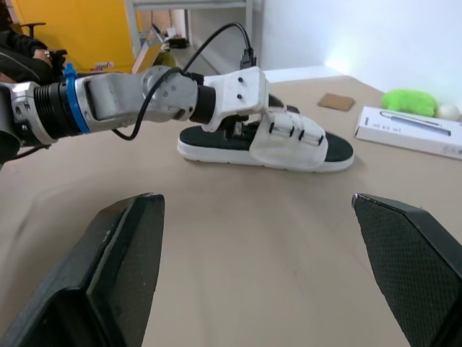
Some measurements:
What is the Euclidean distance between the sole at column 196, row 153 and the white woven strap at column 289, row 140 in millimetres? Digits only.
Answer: 130
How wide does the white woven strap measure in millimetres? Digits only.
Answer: 99
